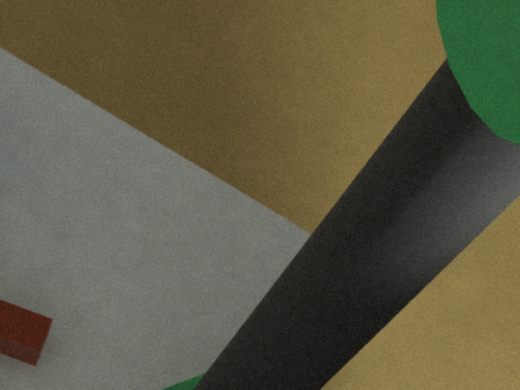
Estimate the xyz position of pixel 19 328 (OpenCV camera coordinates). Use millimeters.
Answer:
(-160, 89, 1181)

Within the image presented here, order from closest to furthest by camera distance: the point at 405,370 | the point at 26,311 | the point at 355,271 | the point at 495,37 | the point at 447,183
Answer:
the point at 495,37, the point at 447,183, the point at 355,271, the point at 26,311, the point at 405,370

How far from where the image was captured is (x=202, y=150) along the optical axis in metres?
2.266

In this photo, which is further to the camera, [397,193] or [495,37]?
[397,193]

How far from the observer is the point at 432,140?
0.618m

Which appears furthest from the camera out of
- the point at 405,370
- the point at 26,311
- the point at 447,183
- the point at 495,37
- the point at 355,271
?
the point at 405,370

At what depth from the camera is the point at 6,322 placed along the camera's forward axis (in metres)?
1.181

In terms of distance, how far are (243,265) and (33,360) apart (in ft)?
0.554

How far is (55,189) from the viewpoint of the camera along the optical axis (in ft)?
4.142

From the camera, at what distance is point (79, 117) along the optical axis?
4.230ft

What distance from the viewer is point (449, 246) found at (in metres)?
0.678

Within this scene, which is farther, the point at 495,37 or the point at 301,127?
the point at 301,127

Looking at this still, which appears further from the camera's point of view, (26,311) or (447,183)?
(26,311)

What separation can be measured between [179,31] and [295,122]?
194 mm

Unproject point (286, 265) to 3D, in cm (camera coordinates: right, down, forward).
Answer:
(1.9, 5.0, 127.5)

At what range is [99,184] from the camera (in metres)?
1.271

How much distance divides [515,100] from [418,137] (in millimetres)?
99

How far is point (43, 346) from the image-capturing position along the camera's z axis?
1.209m

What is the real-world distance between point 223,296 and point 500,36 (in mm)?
742

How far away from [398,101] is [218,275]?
1128 millimetres

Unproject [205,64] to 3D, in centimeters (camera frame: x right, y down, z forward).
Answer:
(-7.2, -17.0, 231.8)

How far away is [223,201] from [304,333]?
0.485m

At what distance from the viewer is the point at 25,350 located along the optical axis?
1186 mm
